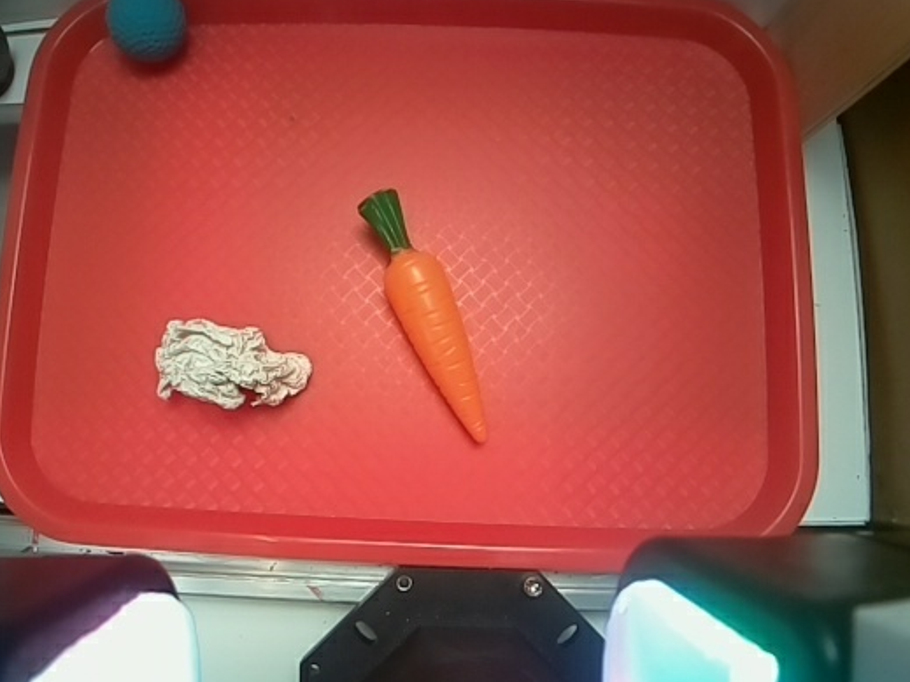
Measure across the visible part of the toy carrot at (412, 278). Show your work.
Real span ≈ 12.5 cm
Edges: (370, 194), (484, 423)
Span in the image = √((484 − 370)² + (423 − 194)²) = 256 px
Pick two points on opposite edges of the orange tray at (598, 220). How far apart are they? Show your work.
Real span ≈ 41.9 cm
Edges: (5, 256), (811, 286)
Span in the image = √((811 − 5)² + (286 − 256)²) = 807 px
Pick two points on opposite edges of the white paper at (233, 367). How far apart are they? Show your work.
Real span ≈ 7.5 cm
Edges: (154, 354), (307, 380)
Span in the image = √((307 − 154)² + (380 − 354)²) = 155 px
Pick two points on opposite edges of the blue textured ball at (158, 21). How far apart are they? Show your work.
Real span ≈ 4.2 cm
Edges: (107, 21), (186, 21)
Span in the image = 186 − 107 = 79 px
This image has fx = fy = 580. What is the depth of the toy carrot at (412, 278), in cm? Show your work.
Depth = focal length × real span / span in the image = 580 × 12.5 / 256 = 28.3 cm
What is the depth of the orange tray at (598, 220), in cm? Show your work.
Depth = focal length × real span / span in the image = 580 × 41.9 / 807 = 30.1 cm
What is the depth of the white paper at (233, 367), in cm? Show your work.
Depth = focal length × real span / span in the image = 580 × 7.5 / 155 = 28.1 cm
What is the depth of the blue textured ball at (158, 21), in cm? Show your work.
Depth = focal length × real span / span in the image = 580 × 4.2 / 79 = 30.8 cm
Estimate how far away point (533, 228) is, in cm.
30.1
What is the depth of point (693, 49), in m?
0.31
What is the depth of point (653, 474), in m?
0.29
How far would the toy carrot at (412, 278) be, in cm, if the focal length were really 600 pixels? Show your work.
Depth = focal length × real span / span in the image = 600 × 12.5 / 256 = 29.3 cm
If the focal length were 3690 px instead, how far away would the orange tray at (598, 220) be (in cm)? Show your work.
Depth = focal length × real span / span in the image = 3690 × 41.9 / 807 = 191.6 cm
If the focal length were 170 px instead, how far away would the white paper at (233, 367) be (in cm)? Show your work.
Depth = focal length × real span / span in the image = 170 × 7.5 / 155 = 8.2 cm
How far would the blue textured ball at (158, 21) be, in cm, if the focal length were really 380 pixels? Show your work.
Depth = focal length × real span / span in the image = 380 × 4.2 / 79 = 20.2 cm
